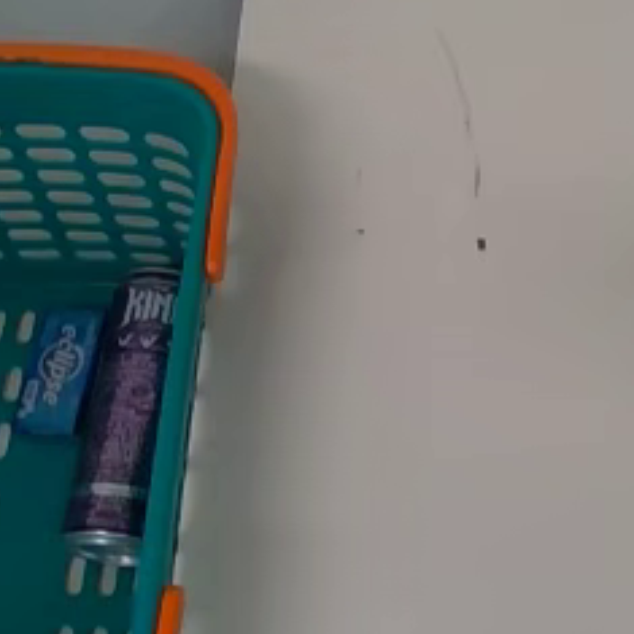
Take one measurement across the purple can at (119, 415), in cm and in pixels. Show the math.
Physical span: about 15.2 cm
Endpoints: (98, 554), (141, 276)
Span in the image = sqrt((141 - 98)^2 + (554 - 276)^2) = 281 px
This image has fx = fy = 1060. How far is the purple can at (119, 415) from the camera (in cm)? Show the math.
Depth = focal length * physical span / span in the image = 1060 * 15.2 / 281 = 57.3 cm
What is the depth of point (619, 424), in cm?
46.2
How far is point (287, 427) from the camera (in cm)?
46.1
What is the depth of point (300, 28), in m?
0.563
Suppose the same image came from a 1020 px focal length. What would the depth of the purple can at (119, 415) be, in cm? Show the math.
Depth = focal length * physical span / span in the image = 1020 * 15.2 / 281 = 55.2 cm
